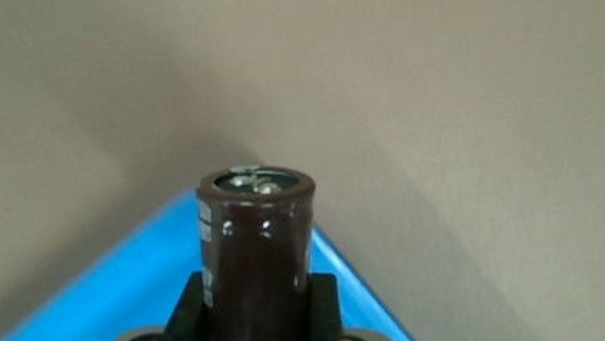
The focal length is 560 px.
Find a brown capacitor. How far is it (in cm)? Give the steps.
Location: (255, 208)
Edge pixels: (205, 299), (308, 299)
Apparent span = 308 - 205 = 103 px
Actual span ≈ 2.5 cm
Distance from the camera = focal length × actual span / apparent span = 560 × 2.5 / 103 = 13.6 cm
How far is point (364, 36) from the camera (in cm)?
23.8
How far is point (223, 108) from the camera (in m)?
0.238
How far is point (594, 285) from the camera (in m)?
0.257
